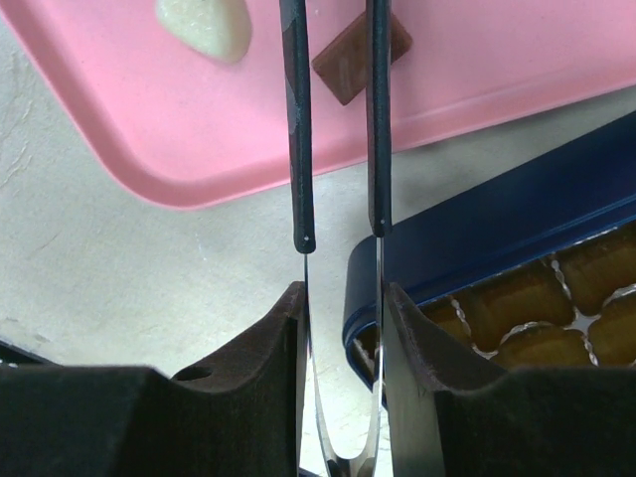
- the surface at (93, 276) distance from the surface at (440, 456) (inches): 9.4
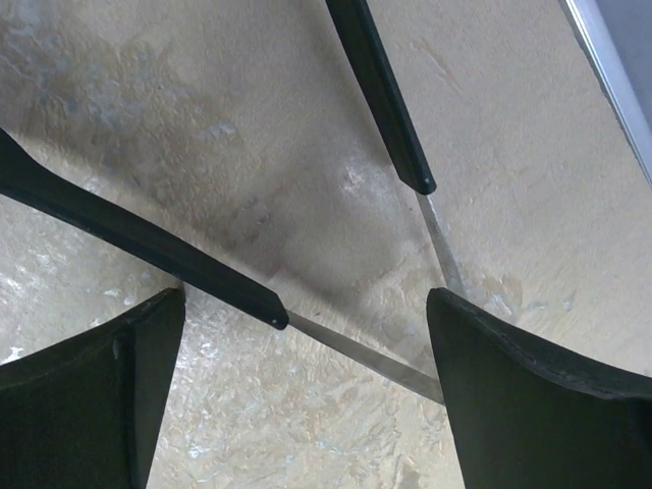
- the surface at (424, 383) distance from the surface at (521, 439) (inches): 4.5
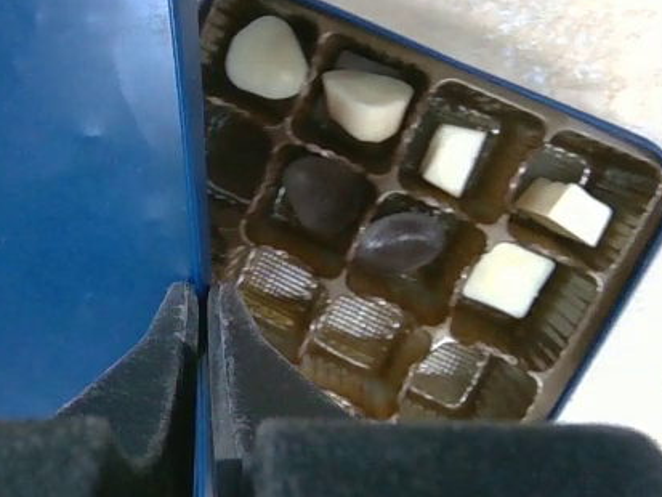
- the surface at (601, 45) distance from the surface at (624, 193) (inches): 2.7
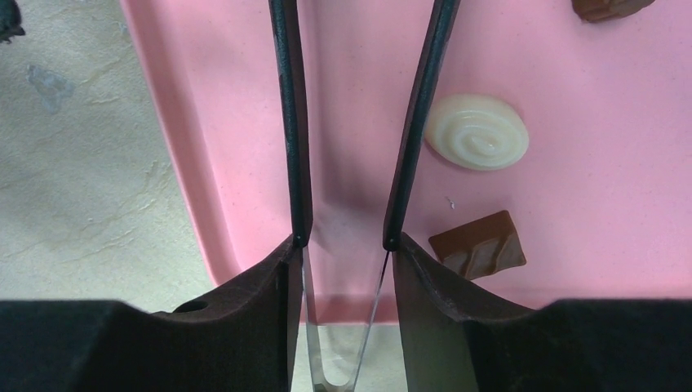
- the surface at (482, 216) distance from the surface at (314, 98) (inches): 3.4
